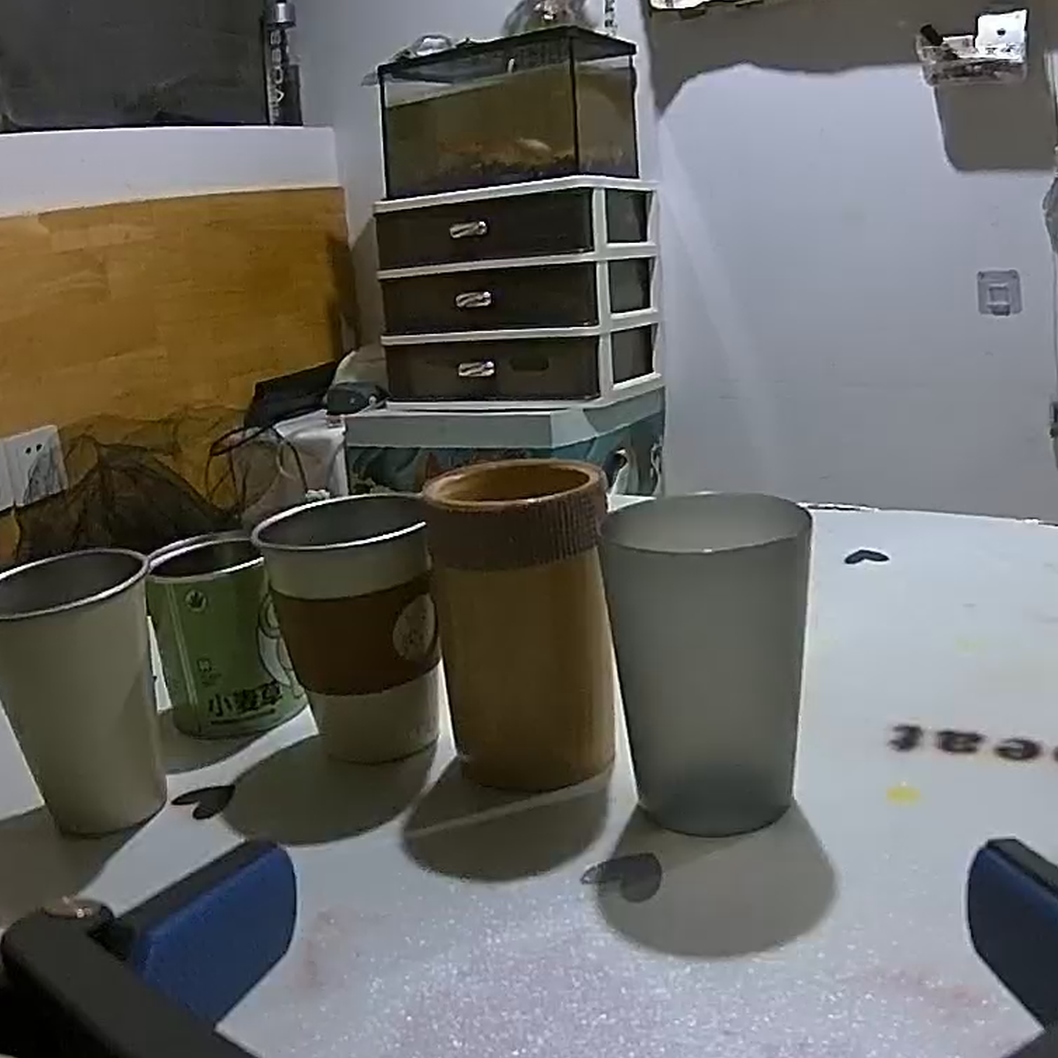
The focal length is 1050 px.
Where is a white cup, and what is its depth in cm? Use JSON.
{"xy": [59, 625], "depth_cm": 34.6}
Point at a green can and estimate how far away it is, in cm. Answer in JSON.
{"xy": [232, 682], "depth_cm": 46.1}
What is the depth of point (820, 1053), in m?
0.26
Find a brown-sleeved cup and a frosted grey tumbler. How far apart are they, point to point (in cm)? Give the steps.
Brown-sleeved cup: at (512, 531), depth ≈ 37.7 cm
Frosted grey tumbler: at (706, 581), depth ≈ 33.7 cm
Difference in the image plane ≈ 7.0 cm
Depth difference = 37.7 - 33.7 = 4.0 cm
Total distance = sqrt(difference in the image plane^2 + depth difference^2) = sqrt(7.0^2 + 4.0^2) = 8.1 cm
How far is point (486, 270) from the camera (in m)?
1.26
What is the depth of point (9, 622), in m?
0.34
